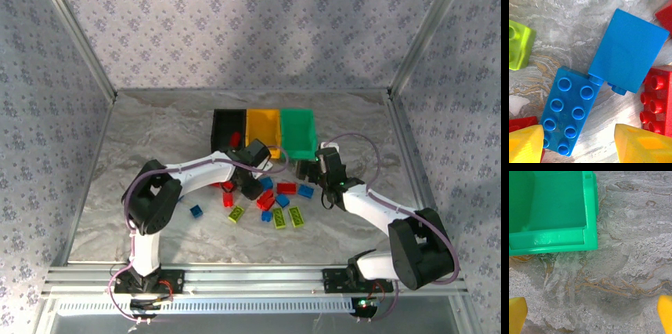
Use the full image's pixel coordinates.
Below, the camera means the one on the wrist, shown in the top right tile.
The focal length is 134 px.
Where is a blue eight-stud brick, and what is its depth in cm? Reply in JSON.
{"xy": [568, 112], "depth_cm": 9.6}
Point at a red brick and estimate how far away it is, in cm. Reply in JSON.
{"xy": [664, 102], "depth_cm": 8.2}
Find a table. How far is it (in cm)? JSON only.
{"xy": [533, 78], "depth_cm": 11.3}
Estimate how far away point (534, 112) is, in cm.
12.0
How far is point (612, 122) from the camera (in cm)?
11.7
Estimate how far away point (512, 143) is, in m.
0.071
